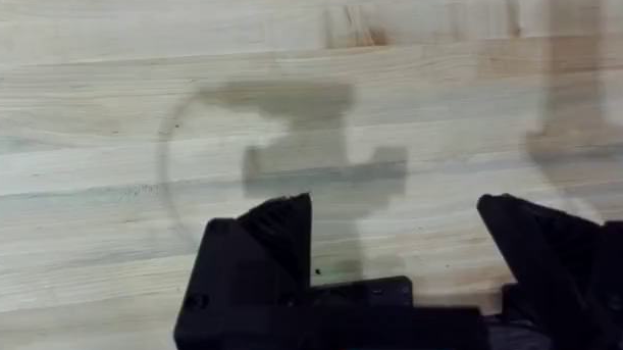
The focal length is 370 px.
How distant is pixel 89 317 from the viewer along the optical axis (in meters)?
0.447

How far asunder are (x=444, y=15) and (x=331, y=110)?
0.172 meters

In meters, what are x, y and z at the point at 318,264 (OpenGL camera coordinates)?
(0.009, -0.113, -0.466)

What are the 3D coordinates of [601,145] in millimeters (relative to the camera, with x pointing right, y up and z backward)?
(376, 38, -482)

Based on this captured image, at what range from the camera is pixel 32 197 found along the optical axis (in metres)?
0.420

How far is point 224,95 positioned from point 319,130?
11.6 cm

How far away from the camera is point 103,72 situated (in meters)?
0.409

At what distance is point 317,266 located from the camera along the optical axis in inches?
18.35

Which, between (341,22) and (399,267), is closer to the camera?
(341,22)

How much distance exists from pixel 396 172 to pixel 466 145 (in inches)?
3.74

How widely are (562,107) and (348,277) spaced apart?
13.59 inches

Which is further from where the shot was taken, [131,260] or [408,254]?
[408,254]

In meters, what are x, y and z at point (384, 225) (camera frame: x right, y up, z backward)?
(0.093, -0.063, -0.468)

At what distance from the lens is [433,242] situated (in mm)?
479

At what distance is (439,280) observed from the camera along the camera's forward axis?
488mm

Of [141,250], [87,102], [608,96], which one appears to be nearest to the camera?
[87,102]

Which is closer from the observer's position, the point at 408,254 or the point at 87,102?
the point at 87,102

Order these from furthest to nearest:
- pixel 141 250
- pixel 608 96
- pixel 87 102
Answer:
pixel 608 96 > pixel 141 250 > pixel 87 102

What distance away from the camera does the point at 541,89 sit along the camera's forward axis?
46.3 cm

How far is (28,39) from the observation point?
15.58 inches

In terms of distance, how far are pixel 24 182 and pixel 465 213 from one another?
20.68 inches

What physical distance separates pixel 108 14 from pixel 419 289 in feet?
1.611

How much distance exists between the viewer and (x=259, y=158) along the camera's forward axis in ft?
1.445
